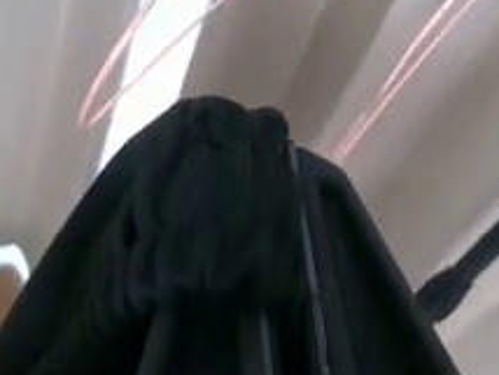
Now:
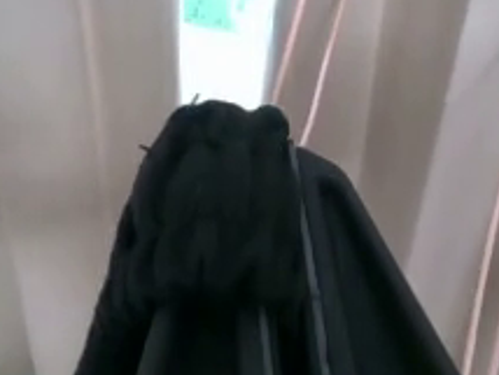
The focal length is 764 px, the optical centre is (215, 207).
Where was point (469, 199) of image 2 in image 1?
[385, 115]
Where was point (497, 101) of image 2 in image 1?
[437, 26]
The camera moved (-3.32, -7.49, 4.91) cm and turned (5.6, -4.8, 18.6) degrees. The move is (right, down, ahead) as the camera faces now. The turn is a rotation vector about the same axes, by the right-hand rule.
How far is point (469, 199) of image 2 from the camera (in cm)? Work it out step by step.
Match in image 1: (385, 115)
Lens distortion: small
Corrected for the turn = (385, 115) rotated by (-5.6, 4.8, -18.6) degrees = (423, 128)
Shift in y = 128 - 199 = -71 px
Pixels from centre = 128 - 207 = -79 px
Depth = (focal length * move down - pixels from centre * move ahead) / shift = (764 * (-7.49) - (-79) * 4.91) / (-71) = (-5722.36 - (-387.89)) / (-71) = -5334.47 / (-71) = 75.1 cm
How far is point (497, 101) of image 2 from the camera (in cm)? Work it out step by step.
Match in image 1: (437, 26)
Lens distortion: small
Corrected for the turn = (437, 26) rotated by (-5.6, 4.8, -18.6) degrees = (443, 27)
Shift in y = 27 - 101 = -74 px
Pixels from centre = 27 - 207 = -180 px
Depth = (focal length * move down - pixels from centre * move ahead) / shift = (764 * (-7.49) - (-180) * 4.91) / (-74) = (-5722.36 - (-883.8)) / (-74) = -4838.56 / (-74) = 65.4 cm
